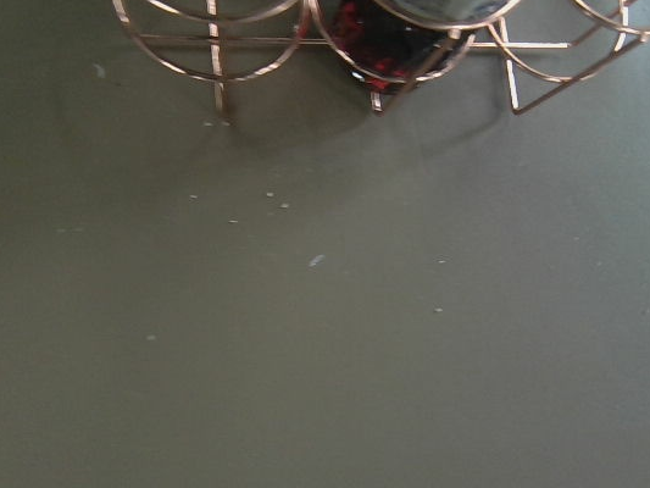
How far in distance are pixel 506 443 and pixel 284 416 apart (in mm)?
133

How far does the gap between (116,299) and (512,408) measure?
0.769 ft

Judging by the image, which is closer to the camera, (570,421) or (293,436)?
(293,436)

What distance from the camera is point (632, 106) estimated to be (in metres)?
0.37

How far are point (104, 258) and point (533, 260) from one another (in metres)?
0.25

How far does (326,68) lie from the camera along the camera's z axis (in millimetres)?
334

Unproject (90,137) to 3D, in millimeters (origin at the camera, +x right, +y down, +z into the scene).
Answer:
(-125, -57, 307)

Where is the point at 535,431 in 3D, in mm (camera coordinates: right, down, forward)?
(127, 112, 338)

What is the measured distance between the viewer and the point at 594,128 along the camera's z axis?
36.3 cm

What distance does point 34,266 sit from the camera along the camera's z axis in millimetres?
297

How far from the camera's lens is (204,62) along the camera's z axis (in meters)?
0.32

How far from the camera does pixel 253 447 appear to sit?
0.31 metres

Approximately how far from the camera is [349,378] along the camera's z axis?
1.043 feet

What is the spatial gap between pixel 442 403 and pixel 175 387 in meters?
0.15

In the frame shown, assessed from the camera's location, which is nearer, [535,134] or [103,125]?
[103,125]

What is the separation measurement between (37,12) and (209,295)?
178mm

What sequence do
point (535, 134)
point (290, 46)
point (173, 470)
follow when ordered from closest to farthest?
point (173, 470) < point (290, 46) < point (535, 134)

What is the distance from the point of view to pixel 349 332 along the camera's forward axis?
0.32 m

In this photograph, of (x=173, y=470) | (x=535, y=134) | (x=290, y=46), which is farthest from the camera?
(x=535, y=134)

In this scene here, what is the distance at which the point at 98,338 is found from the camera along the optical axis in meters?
0.30

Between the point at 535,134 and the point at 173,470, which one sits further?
the point at 535,134

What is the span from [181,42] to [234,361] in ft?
0.59

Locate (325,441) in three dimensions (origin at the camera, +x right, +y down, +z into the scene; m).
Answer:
(0.000, 0.108, 0.313)
